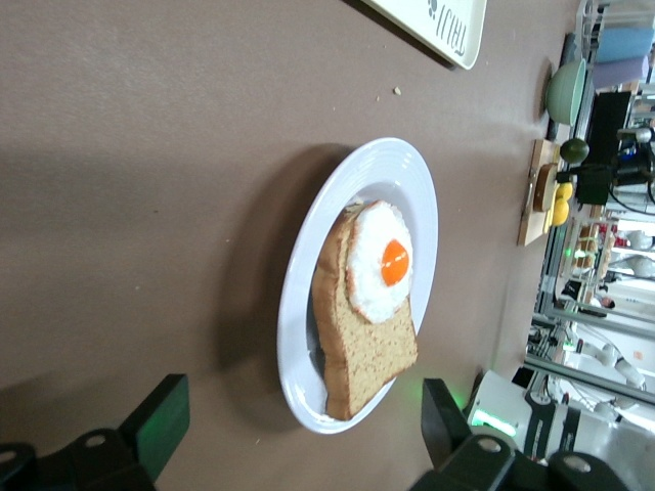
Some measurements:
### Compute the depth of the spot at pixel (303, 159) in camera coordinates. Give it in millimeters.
257mm

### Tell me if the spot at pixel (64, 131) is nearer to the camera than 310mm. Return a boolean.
true

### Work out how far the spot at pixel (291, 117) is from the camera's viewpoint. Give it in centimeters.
24cm

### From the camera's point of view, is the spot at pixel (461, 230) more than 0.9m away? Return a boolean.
false

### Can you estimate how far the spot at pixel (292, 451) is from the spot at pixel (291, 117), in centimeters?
25cm

